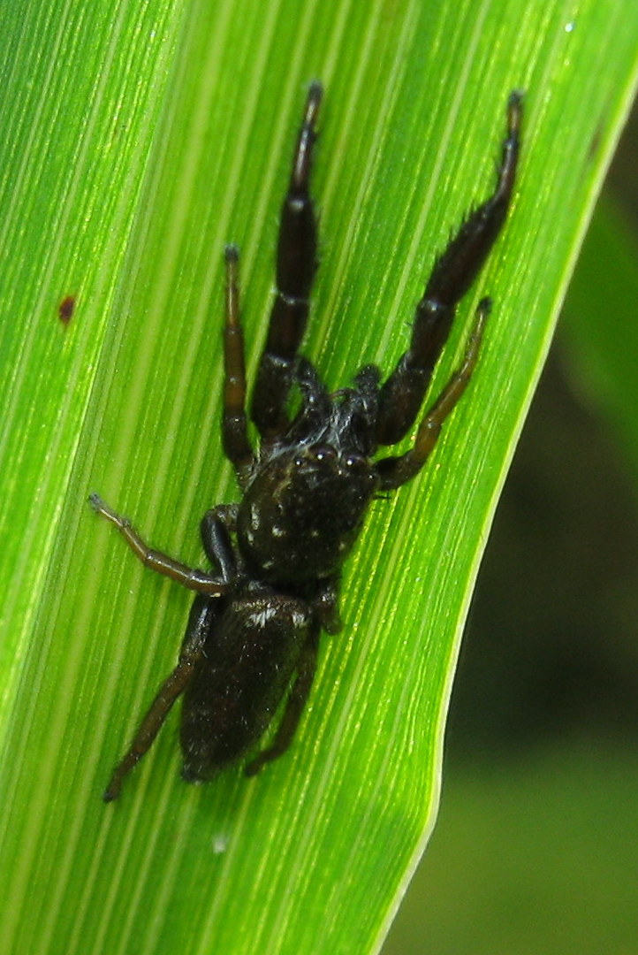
The maximum extent of the jumping spider at (301,489) is roughly 1.2 centimeters.
In this image, the depth of the jumping spider at (301,489) is roughly 2.2 centimeters.
